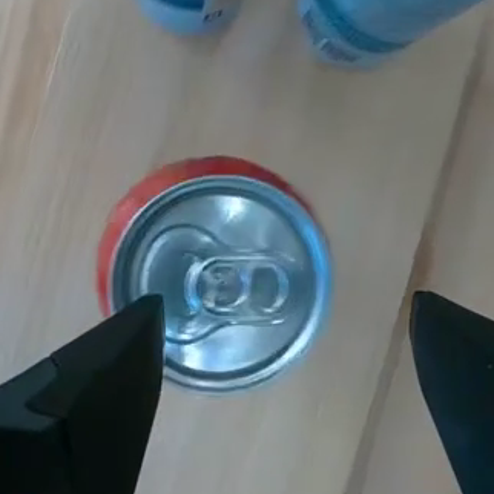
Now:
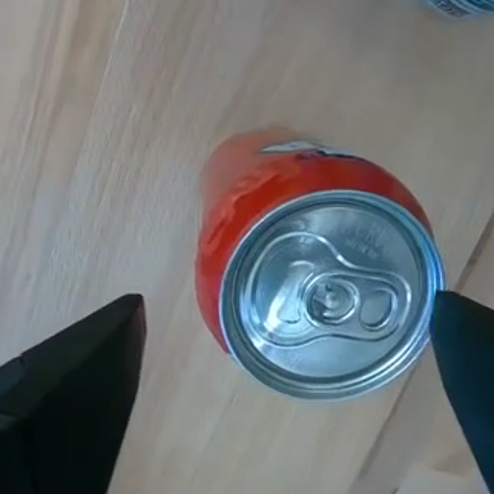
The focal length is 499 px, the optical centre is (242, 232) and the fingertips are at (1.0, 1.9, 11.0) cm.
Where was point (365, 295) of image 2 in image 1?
[253, 276]
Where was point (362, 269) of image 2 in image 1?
[246, 251]
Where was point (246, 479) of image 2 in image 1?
out of view
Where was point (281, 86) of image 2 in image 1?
[196, 139]
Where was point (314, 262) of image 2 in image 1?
[199, 251]
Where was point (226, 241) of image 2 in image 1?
[112, 242]
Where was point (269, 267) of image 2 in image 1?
[155, 260]
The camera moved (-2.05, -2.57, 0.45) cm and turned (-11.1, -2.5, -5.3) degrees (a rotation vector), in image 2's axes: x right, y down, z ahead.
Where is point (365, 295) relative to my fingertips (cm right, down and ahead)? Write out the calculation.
In image 1: (253, 276)
Lens distortion: small
Corrected for the turn = (253, 276) rotated by (11.1, 2.5, 5.3) degrees = (275, 181)
Shift in y = 181 - 295 = -114 px
Pixels from centre = 181 - 232 = -51 px
Depth = (focal length · move down - pixels from centre · move ahead) / shift = (499 · (-2.57) - (-51) · 0.45) / (-114) = (-1282.43 - (-22.95)) / (-114) = -1259.48 / (-114) = 11.0 cm
Right of the camera = (x - centre x) · depth / focal length = (365 - 242) · 11.0 / 499 = 2.7 cm
Down from the camera = (y - centre y) · depth / focal length = (295 - 232) · 11.0 / 499 = 1.4 cm
Offset = (right, down, depth) - fingertips = (2.7, 1.4, 11.0) - (1.0, 1.9, 11.0) = (1.7, -0.5, 0.0) cm
Is that point where the fingertips would close? yes
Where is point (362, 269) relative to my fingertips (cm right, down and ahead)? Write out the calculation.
In image 1: (246, 251)
Lens distortion: small
Corrected for the turn = (246, 251) rotated by (11.1, 2.5, 5.3) degrees = (271, 155)
Shift in y = 155 - 269 = -114 px
Pixels from centre = 155 - 232 = -77 px
Depth = (focal length · move down - pixels from centre · move ahead) / shift = (499 · (-2.57) - (-77) · 0.45) / (-114) = (-1282.43 - (-34.65)) / (-114) = -1247.78 / (-114) = 10.9 cm
Right of the camera = (x - centre x) · depth / focal length = (362 - 242) · 10.9 / 499 = 2.6 cm
Down from the camera = (y - centre y) · depth / focal length = (269 - 232) · 10.9 / 499 = 0.8 cm
Offset = (right, down, depth) - fingertips = (2.6, 0.8, 10.9) - (1.0, 1.9, 11.0) = (1.6, -1.1, -0.1) cm
Is that point where the fingertips would close? maybe
